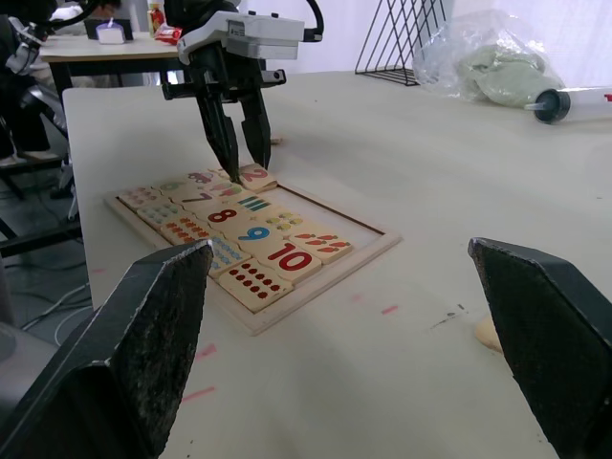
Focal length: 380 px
> Checking: how far is pixel (570, 56) from my camera right now? Roughly is fine. Spell it out.
seventy centimetres
> Which sits further from the lens, pixel (277, 203) or pixel (68, 81)?
pixel (68, 81)
> Which is at a greater distance from the camera, pixel (192, 404) or pixel (391, 210)?
pixel (391, 210)
> From the camera, how far is pixel (341, 345)? Roughly is fine. Spell it out.
eighteen centimetres
> What is the distance between the camera and pixel (72, 147)? Roughly is fine. Spell it out.
forty-three centimetres
> Taking depth into account, what's the distance between pixel (72, 147) and pixel (277, 203)? Roughly is fine. Spell it out.
twenty-eight centimetres
